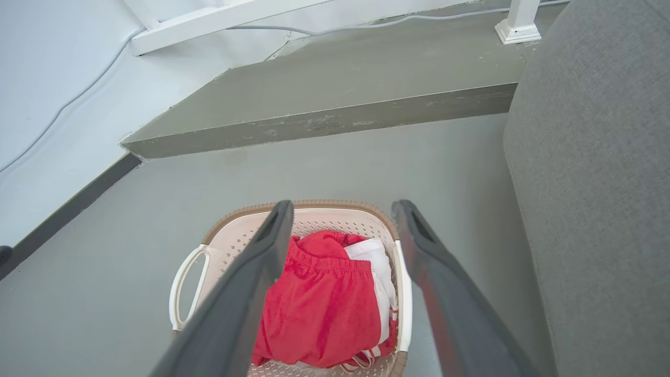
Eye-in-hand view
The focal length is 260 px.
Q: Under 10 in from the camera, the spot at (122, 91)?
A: no
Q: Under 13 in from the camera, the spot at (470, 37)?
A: no
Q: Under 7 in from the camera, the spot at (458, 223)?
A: no
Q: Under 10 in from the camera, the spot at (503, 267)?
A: no
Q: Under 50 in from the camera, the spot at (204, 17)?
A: yes
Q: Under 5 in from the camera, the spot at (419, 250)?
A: yes
